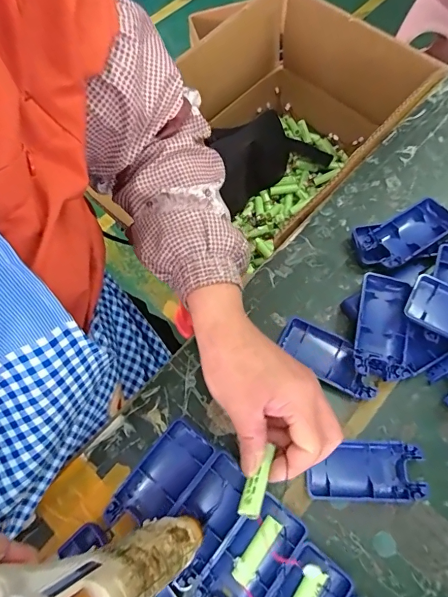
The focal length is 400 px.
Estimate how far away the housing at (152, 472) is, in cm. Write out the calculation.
Opposite edges: (187, 421), (108, 525)
True size: about 10.5 cm
Size in the image = sqrt((187 - 108)^2 + (525 - 421)^2) = 131 px
Distance from the camera = focal length * true size / size in the image = 400 * 10.5 / 131 = 32.1 cm
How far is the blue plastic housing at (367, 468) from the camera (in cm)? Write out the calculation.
Opposite edges: (306, 486), (428, 486)
True size: about 9.9 cm
Size in the image = 428 - 306 = 122 px
Distance from the camera = focal length * true size / size in the image = 400 * 9.9 / 122 = 32.5 cm
